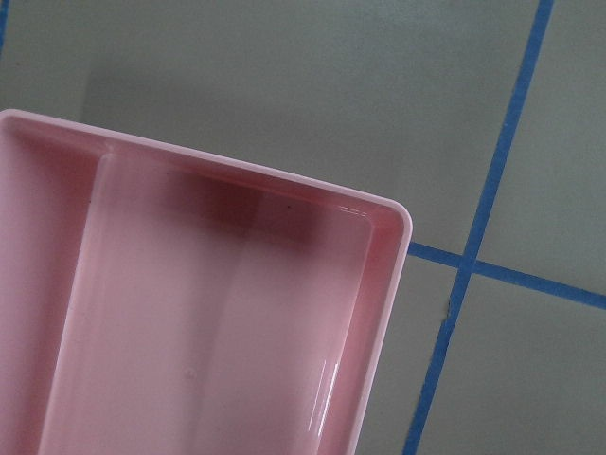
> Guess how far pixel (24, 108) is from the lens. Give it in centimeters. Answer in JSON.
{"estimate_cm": 35.5}
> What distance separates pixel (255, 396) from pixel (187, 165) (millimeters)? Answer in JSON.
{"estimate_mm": 190}
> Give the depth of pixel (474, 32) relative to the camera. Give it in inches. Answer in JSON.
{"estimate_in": 13.0}
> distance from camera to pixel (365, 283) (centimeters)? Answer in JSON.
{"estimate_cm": 33.3}
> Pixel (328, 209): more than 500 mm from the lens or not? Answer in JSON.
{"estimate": false}
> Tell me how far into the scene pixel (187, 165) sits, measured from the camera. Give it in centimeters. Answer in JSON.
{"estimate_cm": 33.9}
